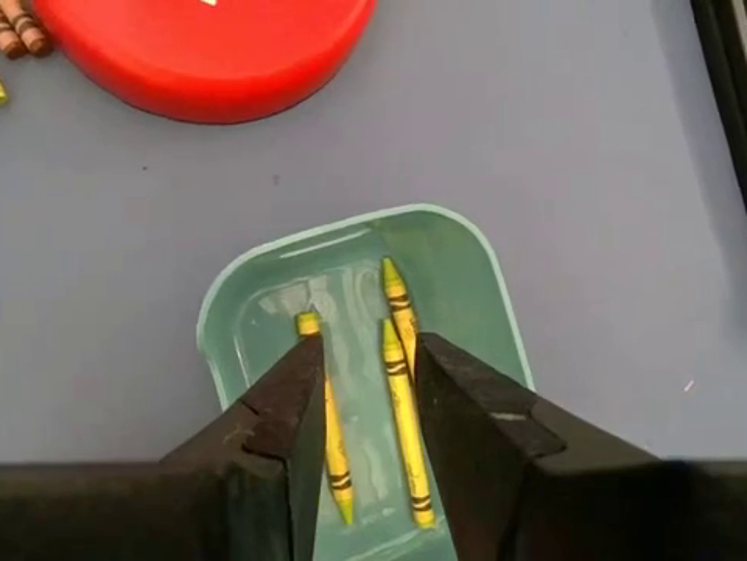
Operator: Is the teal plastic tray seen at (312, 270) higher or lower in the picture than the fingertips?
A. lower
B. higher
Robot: B.
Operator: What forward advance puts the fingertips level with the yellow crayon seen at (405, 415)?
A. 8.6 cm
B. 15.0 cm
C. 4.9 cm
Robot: A.
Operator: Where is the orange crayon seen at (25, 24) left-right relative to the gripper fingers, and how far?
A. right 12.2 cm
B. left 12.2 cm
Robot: B.
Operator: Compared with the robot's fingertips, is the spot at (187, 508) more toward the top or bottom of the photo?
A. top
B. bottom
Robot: B.
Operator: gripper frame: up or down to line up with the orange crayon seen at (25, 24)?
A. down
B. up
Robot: B.
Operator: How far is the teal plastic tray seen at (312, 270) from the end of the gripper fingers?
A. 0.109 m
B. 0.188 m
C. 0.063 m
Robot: A.
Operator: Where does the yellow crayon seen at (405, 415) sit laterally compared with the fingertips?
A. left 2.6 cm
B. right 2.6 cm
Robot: B.
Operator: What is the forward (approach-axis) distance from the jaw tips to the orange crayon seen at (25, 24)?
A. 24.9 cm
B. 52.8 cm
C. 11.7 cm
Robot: C.
